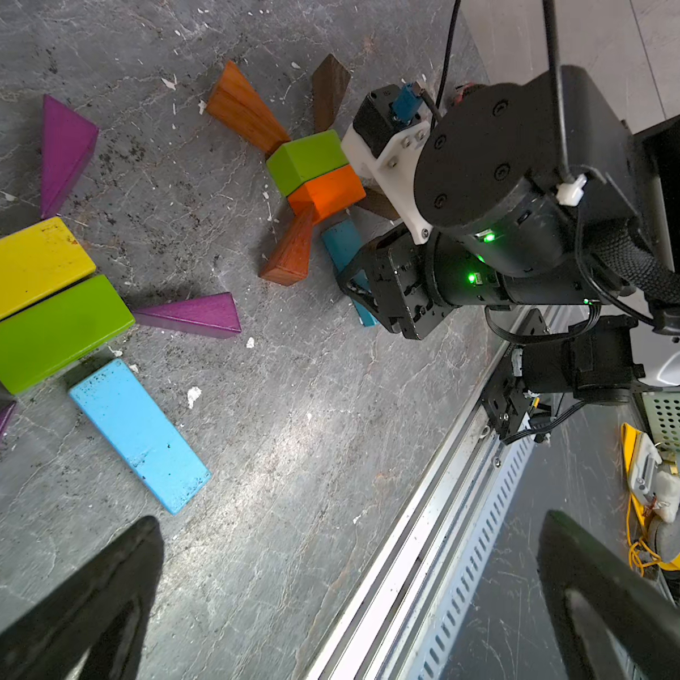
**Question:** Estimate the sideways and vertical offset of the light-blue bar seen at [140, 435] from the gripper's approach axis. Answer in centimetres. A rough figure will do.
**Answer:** 12 centimetres to the left / 6 centimetres down

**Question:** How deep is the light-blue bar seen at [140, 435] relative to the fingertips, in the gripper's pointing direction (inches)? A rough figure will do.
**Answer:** roughly 4 inches

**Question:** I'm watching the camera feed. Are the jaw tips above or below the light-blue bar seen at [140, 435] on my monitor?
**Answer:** below

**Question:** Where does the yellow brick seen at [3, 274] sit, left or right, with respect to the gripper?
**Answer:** left

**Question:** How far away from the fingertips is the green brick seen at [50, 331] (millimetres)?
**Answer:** roughly 174 millimetres

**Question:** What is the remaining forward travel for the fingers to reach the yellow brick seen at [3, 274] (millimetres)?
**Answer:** roughly 103 millimetres

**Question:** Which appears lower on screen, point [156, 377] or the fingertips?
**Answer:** the fingertips

